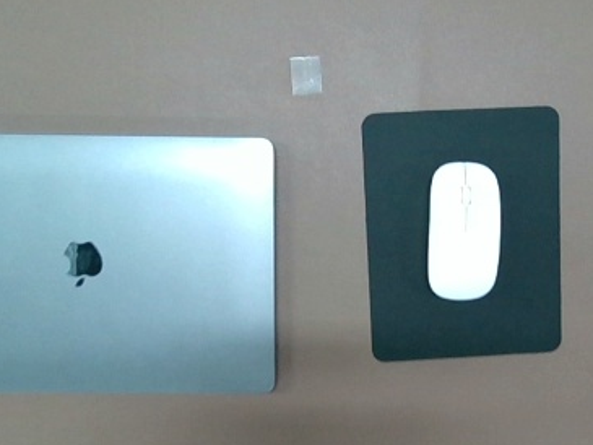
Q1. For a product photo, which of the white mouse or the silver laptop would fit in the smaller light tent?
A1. the white mouse

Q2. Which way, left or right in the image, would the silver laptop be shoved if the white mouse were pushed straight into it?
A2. left

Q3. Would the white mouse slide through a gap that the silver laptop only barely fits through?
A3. yes

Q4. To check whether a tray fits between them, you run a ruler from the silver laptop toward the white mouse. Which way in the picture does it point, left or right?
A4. right

